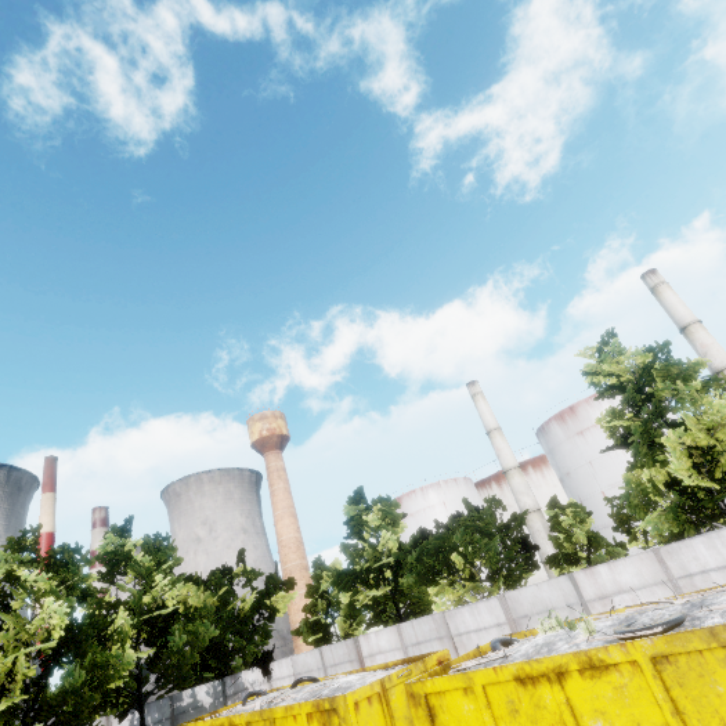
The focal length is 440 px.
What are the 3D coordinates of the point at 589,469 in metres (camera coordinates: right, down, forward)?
(21.96, 10.54, 42.88)

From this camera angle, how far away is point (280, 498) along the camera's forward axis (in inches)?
2969

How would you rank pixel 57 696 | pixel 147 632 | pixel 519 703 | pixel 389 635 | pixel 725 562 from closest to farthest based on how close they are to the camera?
pixel 519 703 < pixel 725 562 < pixel 57 696 < pixel 147 632 < pixel 389 635

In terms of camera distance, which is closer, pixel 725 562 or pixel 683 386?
pixel 725 562

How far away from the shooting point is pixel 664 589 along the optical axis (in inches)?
530

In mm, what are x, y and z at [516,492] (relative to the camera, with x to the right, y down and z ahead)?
(16334, 14094, 46912)

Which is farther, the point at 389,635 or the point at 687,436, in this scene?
the point at 389,635

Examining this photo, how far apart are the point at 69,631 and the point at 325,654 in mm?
13109

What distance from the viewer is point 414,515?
185 ft

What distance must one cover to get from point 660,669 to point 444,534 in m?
16.9

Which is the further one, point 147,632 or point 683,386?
point 147,632

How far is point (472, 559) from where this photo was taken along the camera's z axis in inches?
812

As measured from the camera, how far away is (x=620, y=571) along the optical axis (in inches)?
565

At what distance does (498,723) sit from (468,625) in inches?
349

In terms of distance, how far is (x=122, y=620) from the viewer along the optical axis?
17.2 metres

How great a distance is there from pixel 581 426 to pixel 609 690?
40.0 metres

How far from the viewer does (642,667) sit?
763 centimetres

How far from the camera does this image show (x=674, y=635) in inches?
292

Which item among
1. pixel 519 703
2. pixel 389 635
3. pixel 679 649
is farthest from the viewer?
pixel 389 635

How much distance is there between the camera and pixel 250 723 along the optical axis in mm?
14856

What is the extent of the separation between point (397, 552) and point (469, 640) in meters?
6.07

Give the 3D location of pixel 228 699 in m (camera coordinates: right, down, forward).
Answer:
(-7.43, 18.70, 23.55)

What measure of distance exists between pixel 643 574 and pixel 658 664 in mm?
7572
